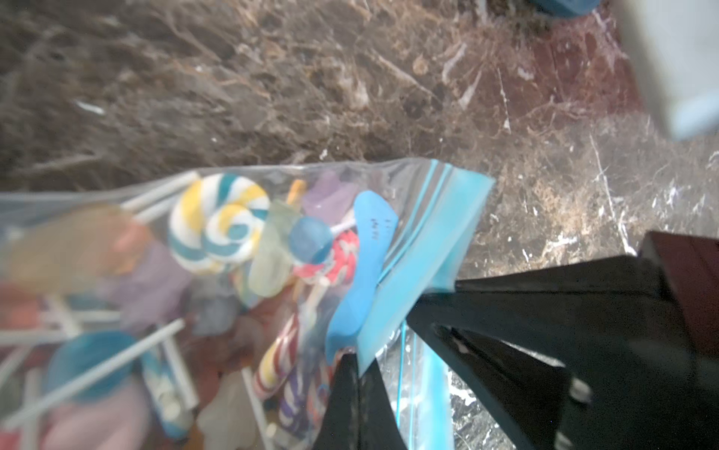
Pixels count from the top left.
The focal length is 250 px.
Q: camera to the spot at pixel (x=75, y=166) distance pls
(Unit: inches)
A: The camera is 2.7 inches from the spot at pixel (x=75, y=166).
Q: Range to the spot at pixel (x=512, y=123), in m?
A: 0.148 metres or so.
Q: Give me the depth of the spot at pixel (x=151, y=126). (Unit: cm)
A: Approximately 7.5 centimetres.
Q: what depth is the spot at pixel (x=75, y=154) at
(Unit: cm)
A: Maybe 6.9 centimetres.
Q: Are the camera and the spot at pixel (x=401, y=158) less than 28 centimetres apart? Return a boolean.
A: True
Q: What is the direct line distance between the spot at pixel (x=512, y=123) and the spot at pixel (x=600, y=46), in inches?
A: Roughly 4.6 inches.
